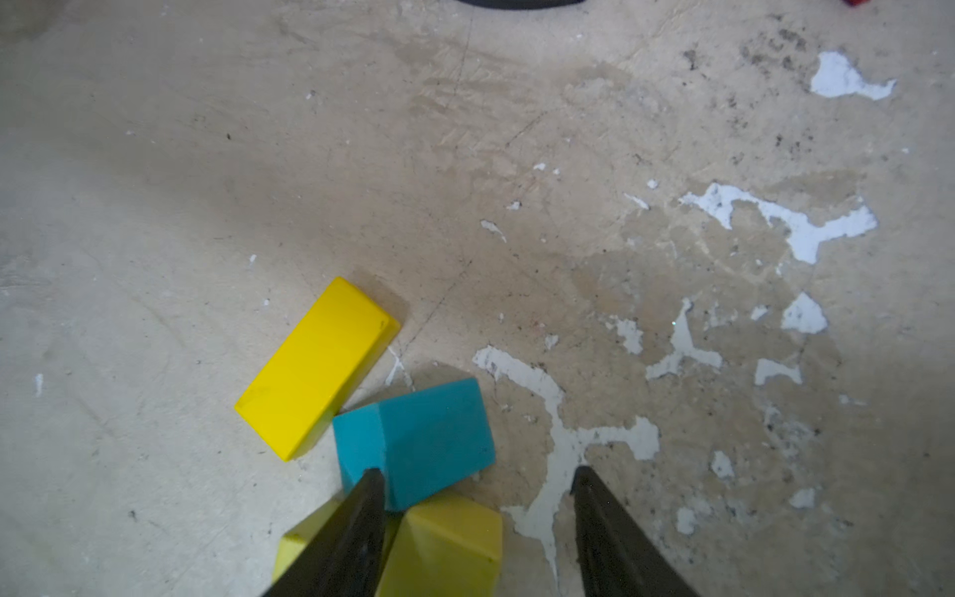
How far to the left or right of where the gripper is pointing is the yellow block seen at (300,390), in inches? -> Left: 2.4 inches
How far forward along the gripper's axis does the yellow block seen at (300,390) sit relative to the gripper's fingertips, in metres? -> 0.031 metres
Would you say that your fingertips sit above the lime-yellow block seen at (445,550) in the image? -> Yes
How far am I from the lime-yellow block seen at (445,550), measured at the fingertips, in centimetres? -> 1.8 centimetres
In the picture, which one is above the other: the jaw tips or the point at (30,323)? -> The point at (30,323)
